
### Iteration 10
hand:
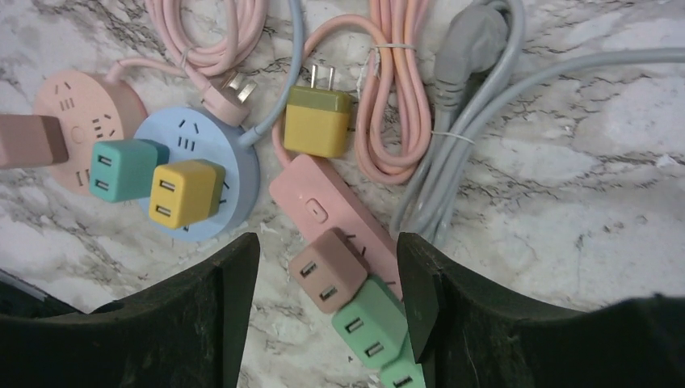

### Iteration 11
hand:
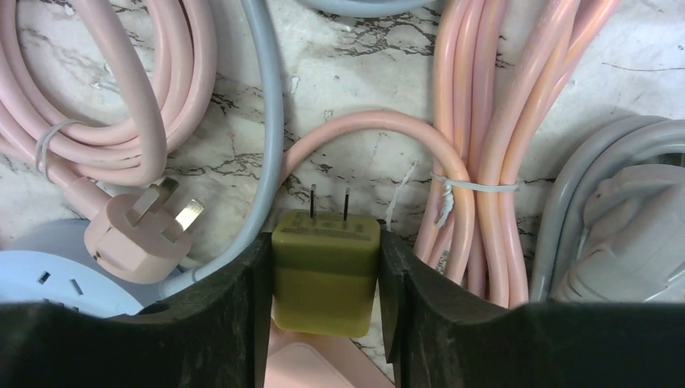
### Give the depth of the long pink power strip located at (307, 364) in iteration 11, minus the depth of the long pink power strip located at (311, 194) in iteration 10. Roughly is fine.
-10 cm

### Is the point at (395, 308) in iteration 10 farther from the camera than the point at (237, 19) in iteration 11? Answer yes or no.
Yes

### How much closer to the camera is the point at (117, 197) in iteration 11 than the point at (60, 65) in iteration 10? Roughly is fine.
19 cm

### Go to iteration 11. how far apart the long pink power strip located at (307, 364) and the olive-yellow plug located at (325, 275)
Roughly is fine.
About 4 cm

